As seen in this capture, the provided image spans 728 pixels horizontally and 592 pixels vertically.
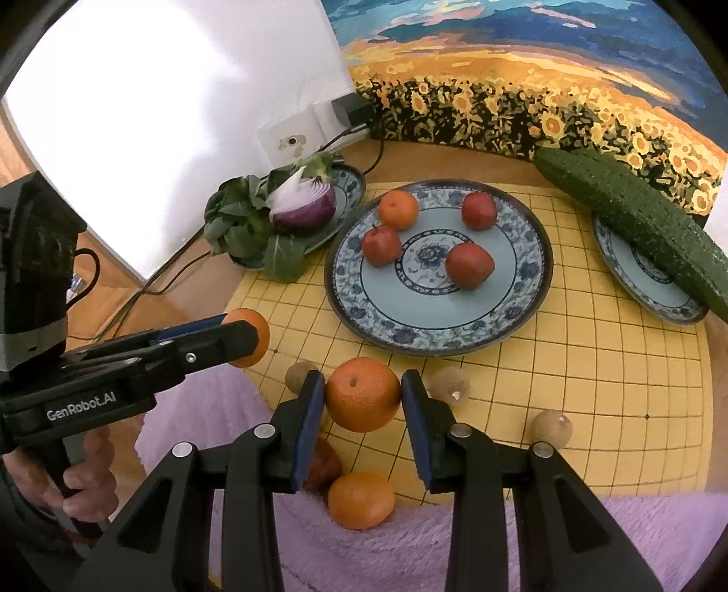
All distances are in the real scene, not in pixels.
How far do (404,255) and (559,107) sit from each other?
236 mm

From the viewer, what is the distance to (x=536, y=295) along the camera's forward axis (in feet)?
0.509

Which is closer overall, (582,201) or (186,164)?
(582,201)

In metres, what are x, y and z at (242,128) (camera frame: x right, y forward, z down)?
(-0.181, 0.323, -0.261)

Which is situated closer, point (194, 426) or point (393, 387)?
point (393, 387)

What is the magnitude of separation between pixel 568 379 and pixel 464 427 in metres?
0.113

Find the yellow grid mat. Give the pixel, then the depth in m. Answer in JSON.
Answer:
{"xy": [592, 387], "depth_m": 0.126}

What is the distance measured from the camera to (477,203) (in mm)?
194

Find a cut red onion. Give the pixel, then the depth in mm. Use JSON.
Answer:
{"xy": [304, 205], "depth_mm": 228}

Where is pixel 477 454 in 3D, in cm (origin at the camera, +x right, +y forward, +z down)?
(3.1, 6.4, 4.1)

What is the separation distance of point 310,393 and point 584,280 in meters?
0.205

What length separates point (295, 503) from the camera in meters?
0.129

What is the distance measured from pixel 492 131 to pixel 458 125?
4.5 cm

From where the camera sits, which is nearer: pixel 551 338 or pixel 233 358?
pixel 233 358

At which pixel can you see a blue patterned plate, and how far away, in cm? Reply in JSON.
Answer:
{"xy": [437, 339], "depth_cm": 17.1}

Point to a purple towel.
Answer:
(364, 556)

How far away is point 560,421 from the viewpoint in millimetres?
110

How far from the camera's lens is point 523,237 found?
0.190 m

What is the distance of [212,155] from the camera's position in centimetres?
33.1

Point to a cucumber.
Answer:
[637,219]

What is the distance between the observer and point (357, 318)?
0.194m

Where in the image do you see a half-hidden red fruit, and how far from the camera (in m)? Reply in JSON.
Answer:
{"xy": [324, 465], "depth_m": 0.135}

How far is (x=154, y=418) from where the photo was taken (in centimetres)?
21.4
